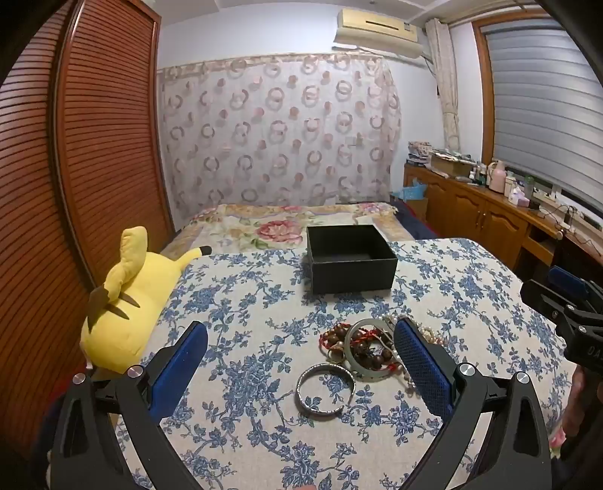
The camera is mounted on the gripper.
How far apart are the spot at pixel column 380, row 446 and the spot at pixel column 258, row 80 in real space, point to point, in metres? about 2.34 m
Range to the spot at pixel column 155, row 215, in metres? about 1.06 m
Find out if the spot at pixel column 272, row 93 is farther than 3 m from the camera no
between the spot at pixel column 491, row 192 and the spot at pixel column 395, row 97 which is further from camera the spot at pixel column 395, row 97
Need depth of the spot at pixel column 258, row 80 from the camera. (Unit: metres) about 1.62 m
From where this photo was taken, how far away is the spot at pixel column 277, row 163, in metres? about 2.03 m
